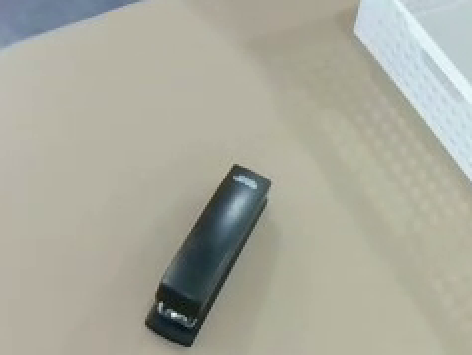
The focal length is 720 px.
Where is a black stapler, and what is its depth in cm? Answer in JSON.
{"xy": [194, 276], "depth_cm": 40.9}
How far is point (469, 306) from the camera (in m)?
0.506
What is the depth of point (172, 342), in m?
0.444
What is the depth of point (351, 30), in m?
0.594
